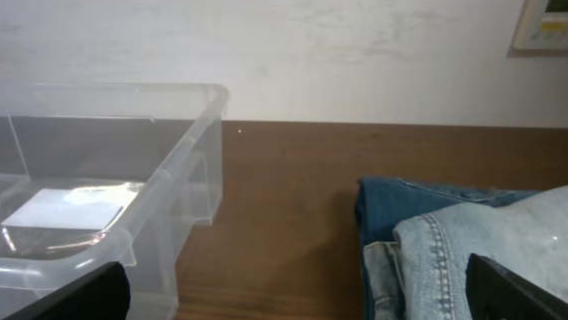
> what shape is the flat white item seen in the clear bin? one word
Rectangular
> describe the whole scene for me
A clear plastic bin sits on the left with a white rectangular item visible in it, and folded denim in dark and light blue is on the right. Behind them is a brown wood-look surface below a pale wall, with part of a white wall-mounted device at the top right. Two black gripper tips show at the bottom corners.
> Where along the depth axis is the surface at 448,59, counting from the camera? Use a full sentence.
The photo places the surface at 448,59 at a depth of 21.5 inches.
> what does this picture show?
A gripper's view of a clear plastic bin and some folded denim in front of a brown surface and a pale wall.
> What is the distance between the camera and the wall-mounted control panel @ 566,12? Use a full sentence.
From where the picture was taken, the wall-mounted control panel @ 566,12 is about 19.2 inches away.
